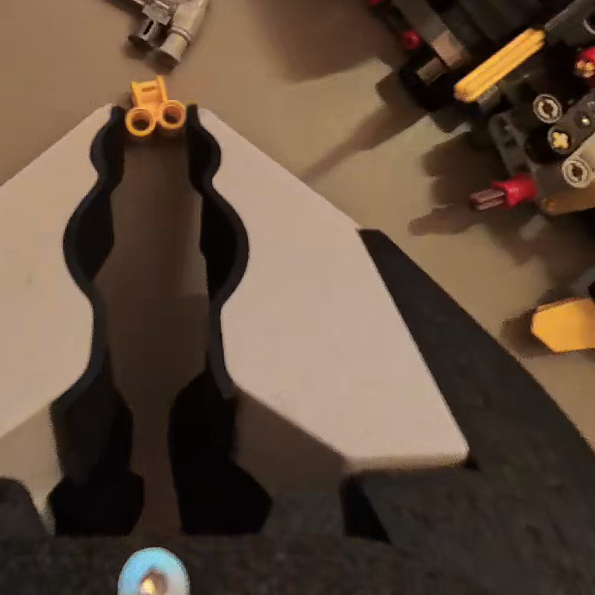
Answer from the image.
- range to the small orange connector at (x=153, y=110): 13.8 centimeters.
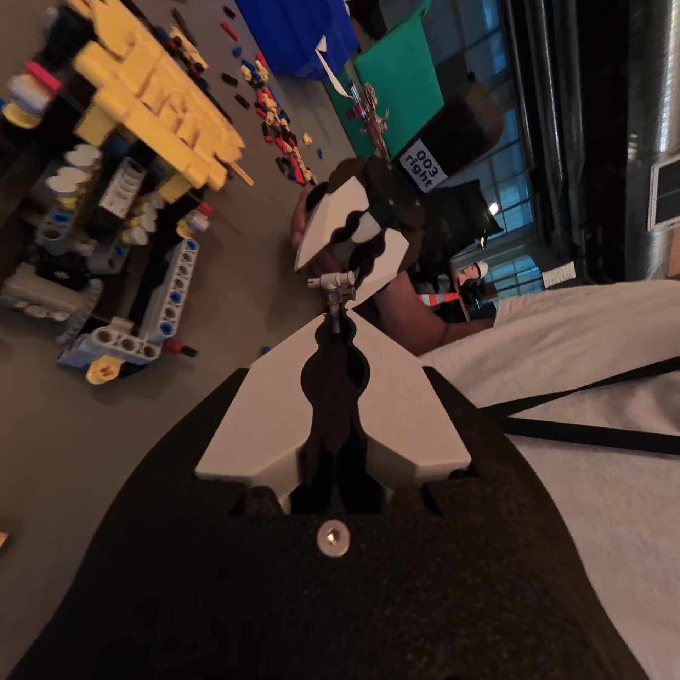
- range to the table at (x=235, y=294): 21.7 centimeters.
